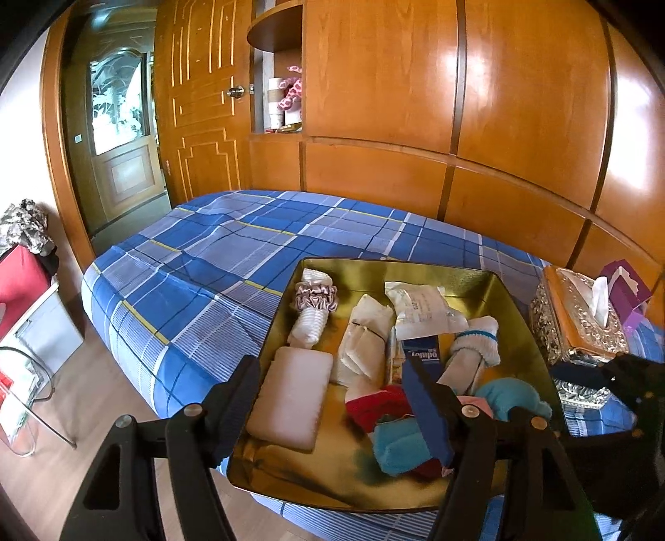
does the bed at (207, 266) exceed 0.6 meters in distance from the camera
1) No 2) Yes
1
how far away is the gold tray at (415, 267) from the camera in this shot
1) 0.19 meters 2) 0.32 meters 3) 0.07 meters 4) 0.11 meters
2
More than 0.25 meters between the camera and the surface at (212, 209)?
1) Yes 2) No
1
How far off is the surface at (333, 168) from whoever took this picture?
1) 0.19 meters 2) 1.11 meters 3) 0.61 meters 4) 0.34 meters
3
